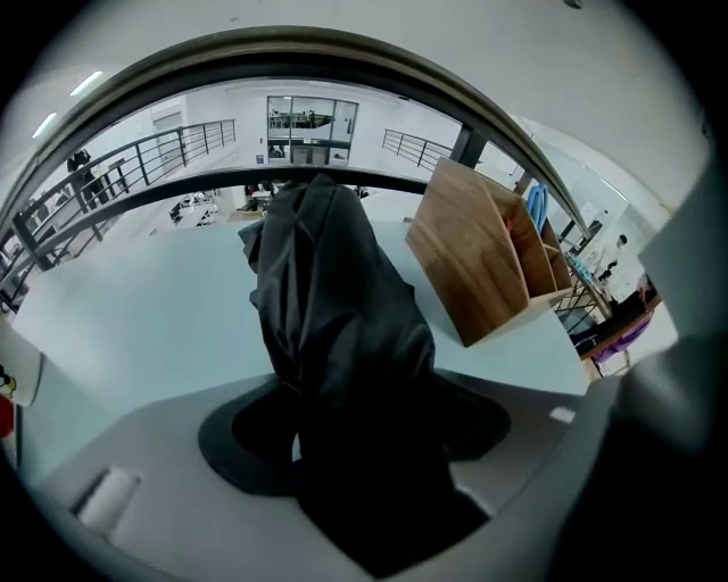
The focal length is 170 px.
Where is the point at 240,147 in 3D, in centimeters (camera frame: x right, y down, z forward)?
(-430.3, -506.6, 441.5)

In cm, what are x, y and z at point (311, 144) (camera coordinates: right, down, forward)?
(-193.6, -567.6, 556.7)

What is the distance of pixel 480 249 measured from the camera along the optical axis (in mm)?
119

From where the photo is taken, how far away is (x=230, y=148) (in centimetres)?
396.6

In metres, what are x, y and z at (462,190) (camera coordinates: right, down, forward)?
(0.098, -0.092, 0.137)

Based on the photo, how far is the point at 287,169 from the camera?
9.30 inches

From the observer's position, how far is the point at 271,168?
0.746 ft

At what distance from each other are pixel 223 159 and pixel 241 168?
22.361 feet

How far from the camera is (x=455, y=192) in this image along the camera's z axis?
14.2cm

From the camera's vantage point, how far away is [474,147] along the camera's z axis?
271 millimetres

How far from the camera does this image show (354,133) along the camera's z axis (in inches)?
209.03

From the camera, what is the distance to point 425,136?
12.578ft

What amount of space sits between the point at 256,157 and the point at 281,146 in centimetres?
107.0

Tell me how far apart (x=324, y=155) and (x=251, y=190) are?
10.953 ft

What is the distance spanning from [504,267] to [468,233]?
41 millimetres

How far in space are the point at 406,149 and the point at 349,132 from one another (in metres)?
2.610

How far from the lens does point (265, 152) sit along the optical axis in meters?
5.137
